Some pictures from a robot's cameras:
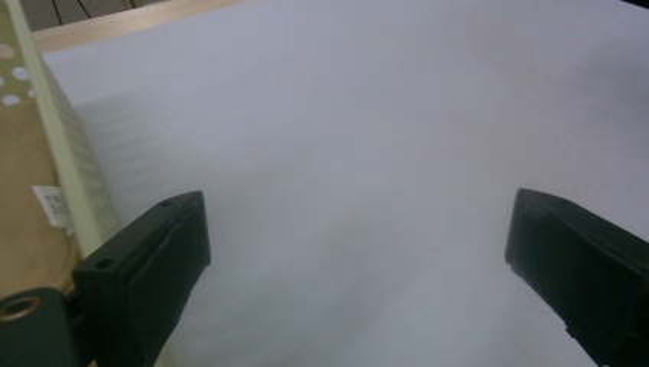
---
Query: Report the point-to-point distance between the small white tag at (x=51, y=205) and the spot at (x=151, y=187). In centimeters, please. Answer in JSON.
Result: {"answer_cm": 6.0}
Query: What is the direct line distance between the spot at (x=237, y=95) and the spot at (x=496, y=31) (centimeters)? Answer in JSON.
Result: {"answer_cm": 29.9}
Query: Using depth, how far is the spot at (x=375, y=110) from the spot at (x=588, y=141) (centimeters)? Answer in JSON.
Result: {"answer_cm": 17.0}
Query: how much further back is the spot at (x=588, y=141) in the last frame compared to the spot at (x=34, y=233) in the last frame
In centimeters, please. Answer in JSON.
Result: {"answer_cm": 10.6}
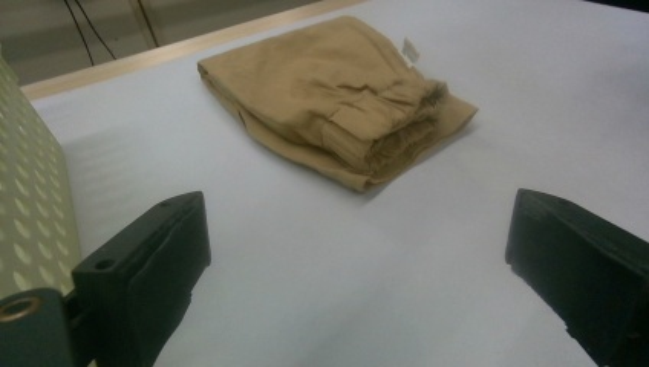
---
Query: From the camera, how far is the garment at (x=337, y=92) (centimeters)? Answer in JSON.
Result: {"answer_cm": 26.3}
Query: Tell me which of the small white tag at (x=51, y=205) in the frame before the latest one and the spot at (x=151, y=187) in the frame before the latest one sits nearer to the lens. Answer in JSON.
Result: {"answer": "small white tag at (x=51, y=205) in the frame before the latest one"}
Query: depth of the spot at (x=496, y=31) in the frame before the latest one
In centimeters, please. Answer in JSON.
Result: {"answer_cm": 37.2}
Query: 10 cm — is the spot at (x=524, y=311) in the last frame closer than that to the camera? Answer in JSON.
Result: {"answer": false}
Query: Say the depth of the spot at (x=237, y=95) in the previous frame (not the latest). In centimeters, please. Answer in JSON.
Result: {"answer_cm": 27.8}
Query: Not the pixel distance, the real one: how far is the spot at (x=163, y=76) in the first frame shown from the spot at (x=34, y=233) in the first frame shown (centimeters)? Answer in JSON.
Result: {"answer_cm": 17.9}
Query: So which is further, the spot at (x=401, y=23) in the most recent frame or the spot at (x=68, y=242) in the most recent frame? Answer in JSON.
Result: {"answer": "spot at (x=401, y=23) in the most recent frame"}
